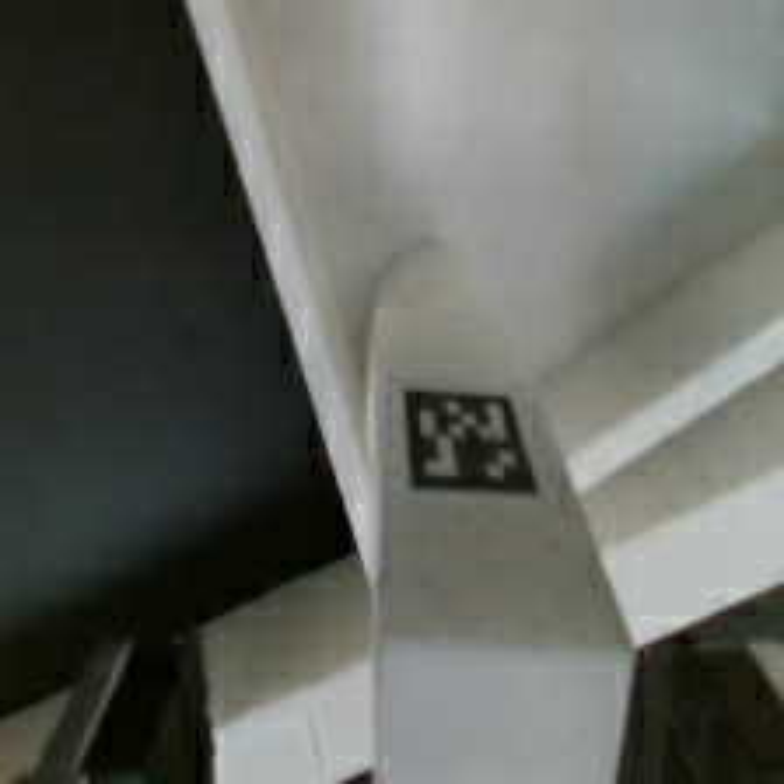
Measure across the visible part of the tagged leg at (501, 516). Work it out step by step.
Physical size ≈ 2.9 cm
Endpoints: (374, 519), (580, 515)
Apparent size = √((580 - 374)² + (519 - 515)²) = 206 px
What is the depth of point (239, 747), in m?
0.150
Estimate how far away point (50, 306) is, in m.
0.148
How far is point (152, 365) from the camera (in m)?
0.153
